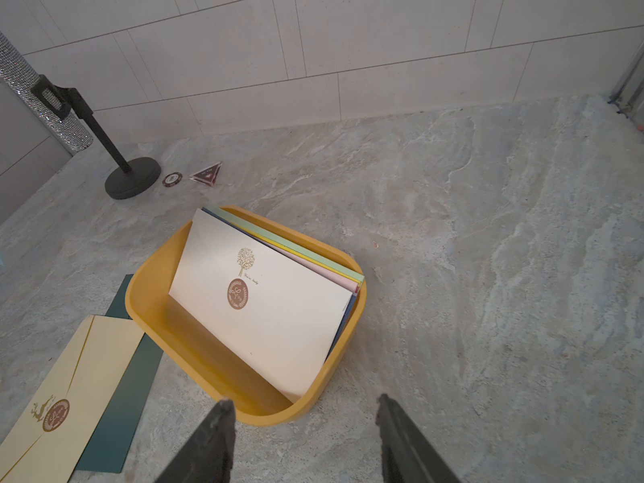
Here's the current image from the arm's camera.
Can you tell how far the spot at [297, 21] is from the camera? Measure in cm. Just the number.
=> 46.9
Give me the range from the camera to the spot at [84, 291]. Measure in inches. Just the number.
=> 14.7
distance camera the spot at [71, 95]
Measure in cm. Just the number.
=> 42.5
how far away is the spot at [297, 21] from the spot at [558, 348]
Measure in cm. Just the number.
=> 54.6
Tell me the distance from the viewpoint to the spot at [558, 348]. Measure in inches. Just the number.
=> 10.0
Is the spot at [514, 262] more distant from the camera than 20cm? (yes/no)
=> Yes
